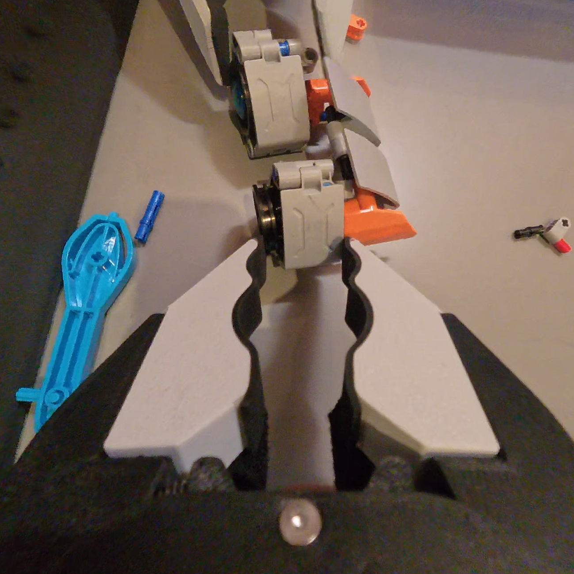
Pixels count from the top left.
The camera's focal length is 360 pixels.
Operator: Checking: how far is the pale worktop at pixel (524,135) from my camera right now?
Robot: 20.8 centimetres
Operator: What depth would a depth sensor at the camera report for the short blue pin at pixel (150,215)?
Robot: 16.0 centimetres
Operator: Less than 30 centimetres from the camera: is that where the orange wedge at pixel (378,225) is? Reply YES or NO.
Robot: YES
Operator: how far between the short blue pin at pixel (150,215) and the orange wedge at pixel (378,225)
Robot: 9.9 centimetres
